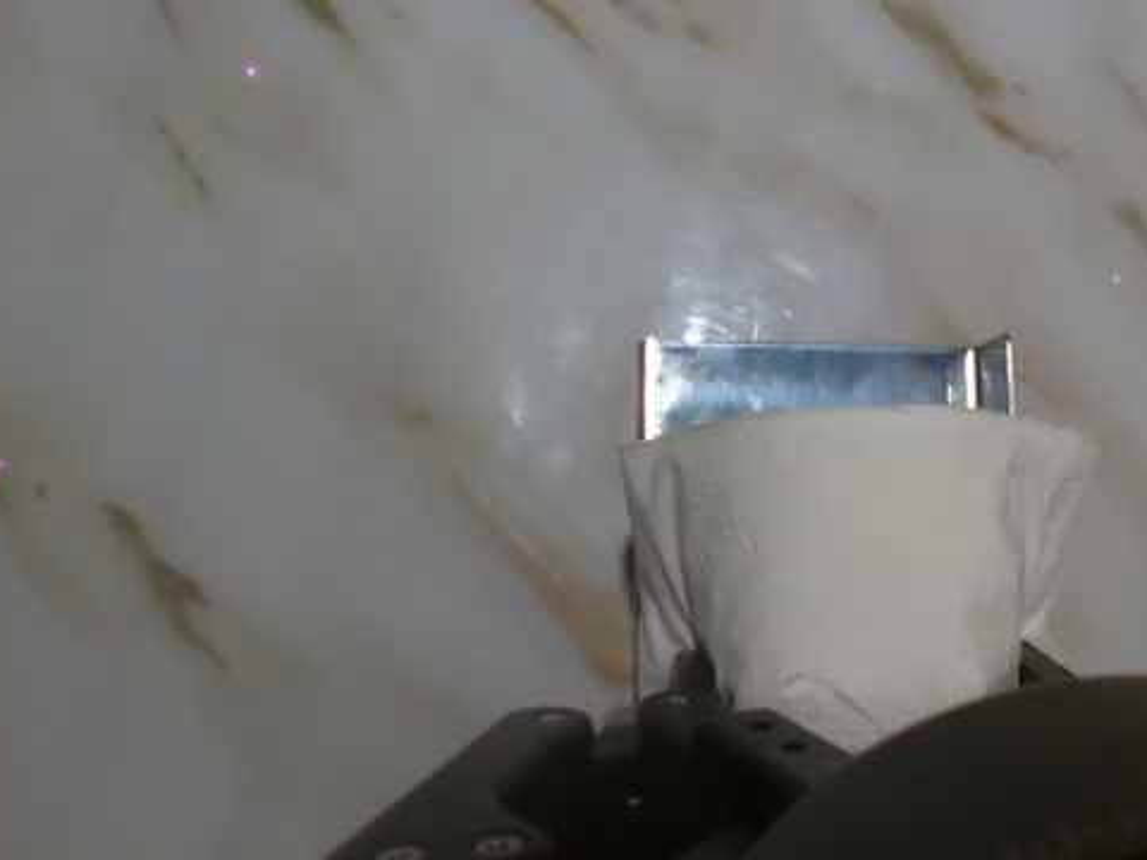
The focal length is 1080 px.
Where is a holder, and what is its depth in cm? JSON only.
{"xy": [825, 381], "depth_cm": 30.0}
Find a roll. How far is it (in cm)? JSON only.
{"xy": [839, 569], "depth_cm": 17.1}
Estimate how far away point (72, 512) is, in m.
0.300
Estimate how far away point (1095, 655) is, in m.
0.299
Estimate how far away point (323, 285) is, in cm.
30.8
